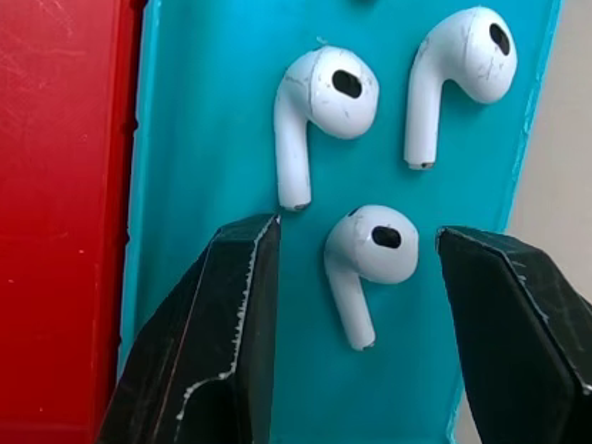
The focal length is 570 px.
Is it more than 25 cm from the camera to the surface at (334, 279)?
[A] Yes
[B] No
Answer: [B]
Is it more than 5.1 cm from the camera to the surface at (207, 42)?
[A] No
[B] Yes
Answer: [B]
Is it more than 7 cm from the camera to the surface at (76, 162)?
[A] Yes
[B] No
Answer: [A]
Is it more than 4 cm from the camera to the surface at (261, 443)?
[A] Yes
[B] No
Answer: [A]
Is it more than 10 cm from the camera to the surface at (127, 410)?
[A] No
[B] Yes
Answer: [A]
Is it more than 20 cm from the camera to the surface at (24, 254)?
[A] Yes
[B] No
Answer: [B]
